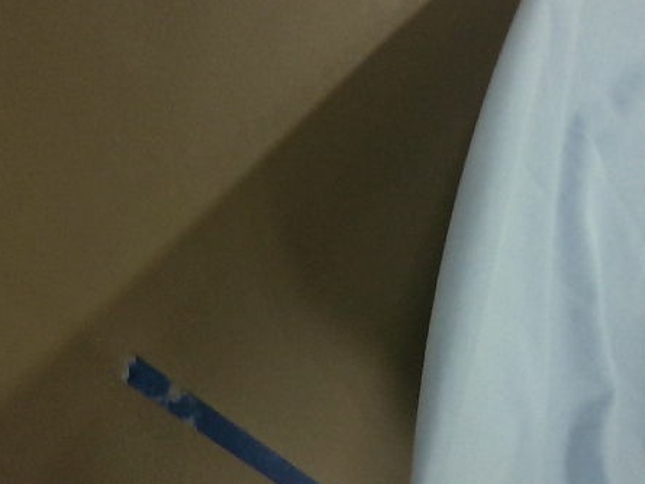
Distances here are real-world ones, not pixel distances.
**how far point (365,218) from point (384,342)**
5.4 centimeters

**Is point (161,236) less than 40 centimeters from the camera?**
Yes

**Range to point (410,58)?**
27.2 centimeters

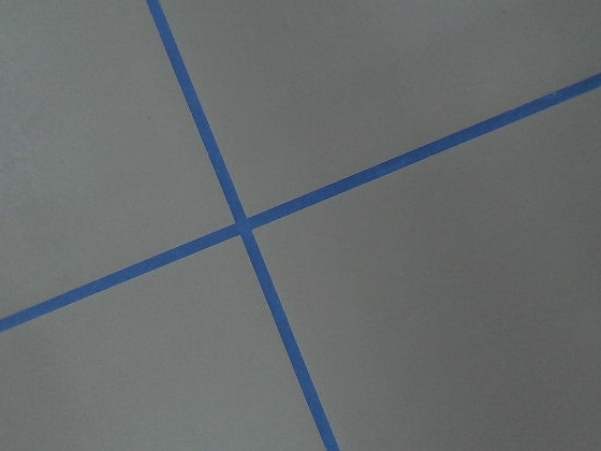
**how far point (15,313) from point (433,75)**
39.5 centimeters

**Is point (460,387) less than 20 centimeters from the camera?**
No

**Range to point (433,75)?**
39.8 centimeters

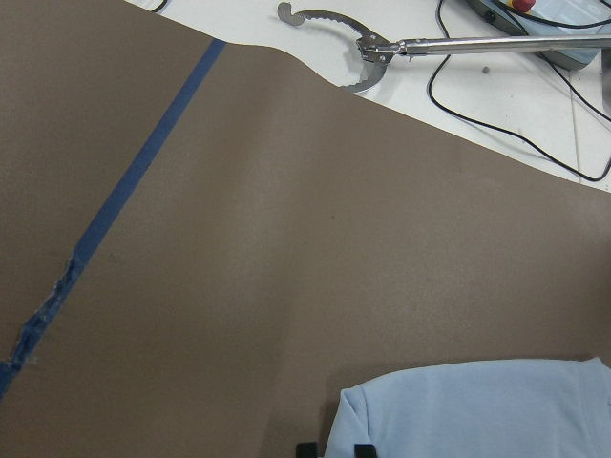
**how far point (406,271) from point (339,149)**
10.5 centimeters

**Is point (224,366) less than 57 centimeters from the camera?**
Yes

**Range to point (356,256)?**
30.9 centimeters

